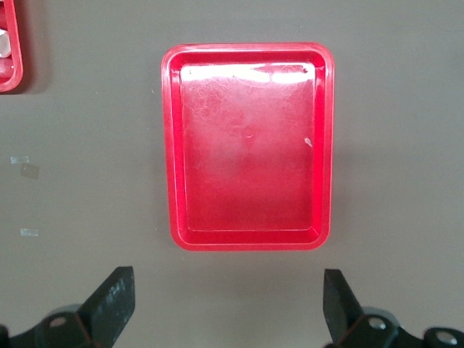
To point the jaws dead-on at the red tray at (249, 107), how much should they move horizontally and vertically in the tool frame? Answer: Move 0.6 centimeters to the right and 10.1 centimeters up.
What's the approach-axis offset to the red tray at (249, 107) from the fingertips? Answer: The red tray at (249, 107): 37.9 centimeters.
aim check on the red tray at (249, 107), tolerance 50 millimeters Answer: Nope
